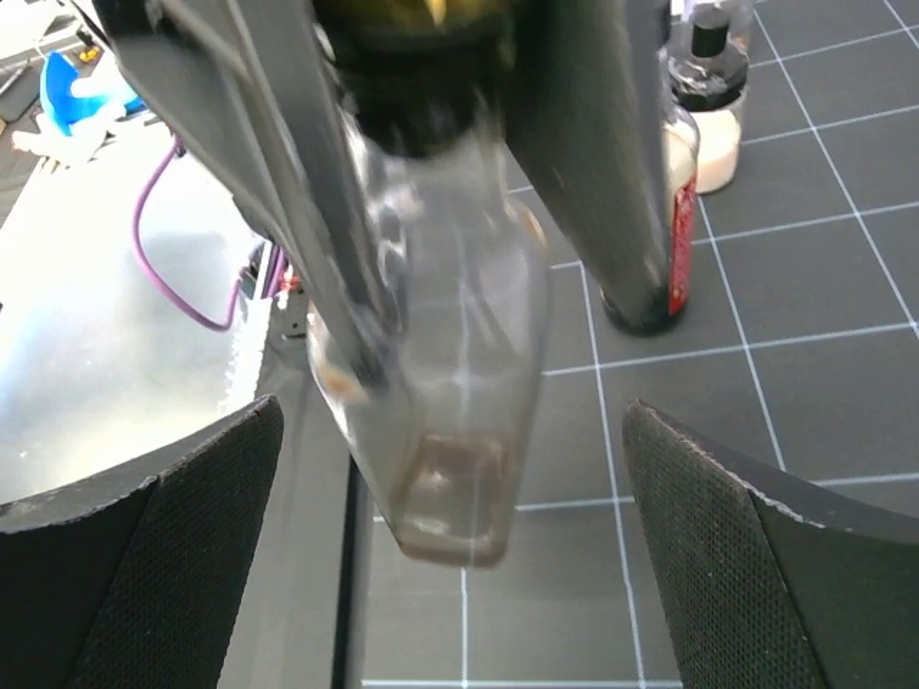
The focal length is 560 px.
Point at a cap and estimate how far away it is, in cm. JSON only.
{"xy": [704, 32], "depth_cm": 38.7}
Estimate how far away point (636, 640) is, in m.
0.338
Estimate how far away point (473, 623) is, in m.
0.369
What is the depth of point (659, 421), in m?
0.126
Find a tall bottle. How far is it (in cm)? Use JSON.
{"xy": [678, 128], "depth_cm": 30.2}
